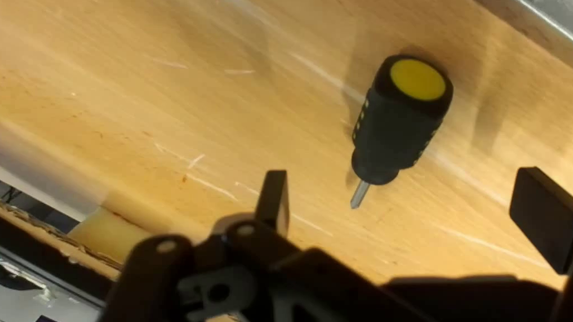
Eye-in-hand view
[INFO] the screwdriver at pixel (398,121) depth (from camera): 0.149 m
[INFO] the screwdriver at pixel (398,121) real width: 0.029 m
